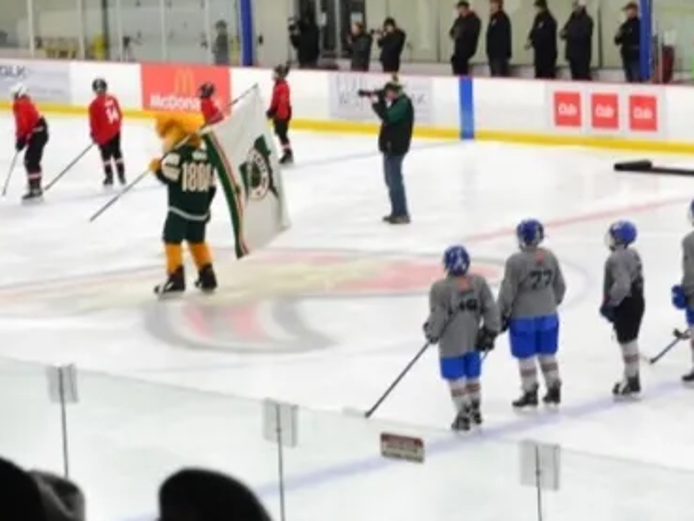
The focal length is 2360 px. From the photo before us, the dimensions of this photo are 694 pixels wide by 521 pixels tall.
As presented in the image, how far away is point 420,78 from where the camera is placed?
101ft

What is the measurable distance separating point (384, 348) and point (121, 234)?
6391mm

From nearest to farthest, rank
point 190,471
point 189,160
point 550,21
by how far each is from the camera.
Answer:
point 190,471 < point 189,160 < point 550,21

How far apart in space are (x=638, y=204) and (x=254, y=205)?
18.9 ft

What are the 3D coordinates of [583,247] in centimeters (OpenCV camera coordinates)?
(213, -12, 2124)

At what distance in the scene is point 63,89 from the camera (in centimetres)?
3510

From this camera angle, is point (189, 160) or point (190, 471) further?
point (189, 160)

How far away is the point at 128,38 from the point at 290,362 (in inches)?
785

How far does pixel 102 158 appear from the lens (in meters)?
26.6

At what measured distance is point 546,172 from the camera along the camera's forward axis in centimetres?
2646

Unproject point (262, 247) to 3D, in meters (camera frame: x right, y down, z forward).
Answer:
(-0.70, -0.11, 19.54)

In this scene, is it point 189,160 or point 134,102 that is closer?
point 189,160

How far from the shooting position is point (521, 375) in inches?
583

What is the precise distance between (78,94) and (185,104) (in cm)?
227

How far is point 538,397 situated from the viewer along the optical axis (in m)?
15.0

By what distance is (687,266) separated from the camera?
15.3 metres

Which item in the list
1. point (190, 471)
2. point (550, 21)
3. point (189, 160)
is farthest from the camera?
point (550, 21)

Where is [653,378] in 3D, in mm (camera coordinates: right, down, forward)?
(2030, 785, 15682)

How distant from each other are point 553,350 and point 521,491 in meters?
6.65

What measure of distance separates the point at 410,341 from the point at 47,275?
458 cm

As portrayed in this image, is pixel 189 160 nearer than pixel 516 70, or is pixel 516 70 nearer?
pixel 189 160

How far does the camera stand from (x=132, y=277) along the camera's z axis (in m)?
20.4

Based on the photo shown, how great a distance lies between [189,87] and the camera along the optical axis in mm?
33253
